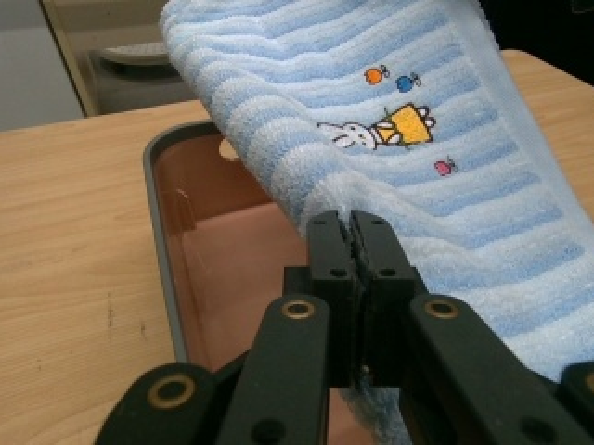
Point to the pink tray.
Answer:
[158, 199]

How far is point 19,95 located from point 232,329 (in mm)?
1321

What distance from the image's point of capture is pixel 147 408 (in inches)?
2.12

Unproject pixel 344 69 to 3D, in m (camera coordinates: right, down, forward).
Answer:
(0.023, -0.076, 0.198)

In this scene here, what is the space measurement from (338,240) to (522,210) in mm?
109

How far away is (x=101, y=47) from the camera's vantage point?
1.261 metres

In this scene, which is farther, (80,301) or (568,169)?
(568,169)

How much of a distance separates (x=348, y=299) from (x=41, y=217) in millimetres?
355

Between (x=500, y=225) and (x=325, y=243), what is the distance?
10.3 centimetres

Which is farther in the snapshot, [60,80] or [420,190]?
[60,80]

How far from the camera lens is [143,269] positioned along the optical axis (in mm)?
311

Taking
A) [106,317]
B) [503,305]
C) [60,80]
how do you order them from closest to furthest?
[503,305], [106,317], [60,80]

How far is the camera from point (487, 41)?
0.184m

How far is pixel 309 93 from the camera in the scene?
0.191 metres

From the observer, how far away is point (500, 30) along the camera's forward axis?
1339mm

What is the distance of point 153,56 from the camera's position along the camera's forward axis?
1.746m

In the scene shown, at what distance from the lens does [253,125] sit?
15.0 cm

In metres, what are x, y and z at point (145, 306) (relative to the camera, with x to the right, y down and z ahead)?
(-0.108, 0.060, 0.288)
